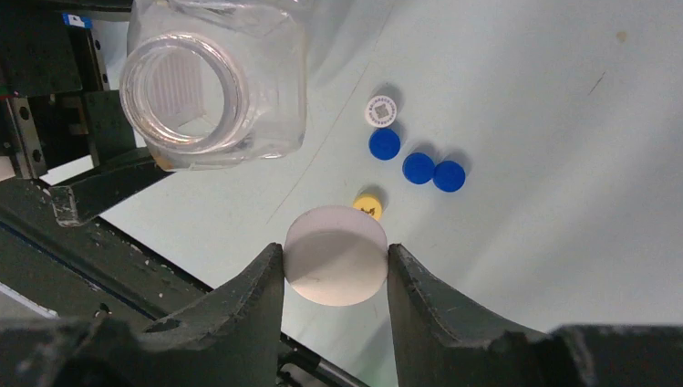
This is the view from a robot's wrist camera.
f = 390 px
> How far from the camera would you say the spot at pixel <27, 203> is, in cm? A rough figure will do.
about 40 cm
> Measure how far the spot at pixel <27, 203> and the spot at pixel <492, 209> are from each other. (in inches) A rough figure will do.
about 19 in
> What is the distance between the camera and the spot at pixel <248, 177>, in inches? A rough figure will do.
about 15 in
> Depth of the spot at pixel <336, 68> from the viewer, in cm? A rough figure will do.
about 37 cm
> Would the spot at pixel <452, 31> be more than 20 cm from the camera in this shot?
yes
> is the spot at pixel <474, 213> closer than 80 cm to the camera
yes
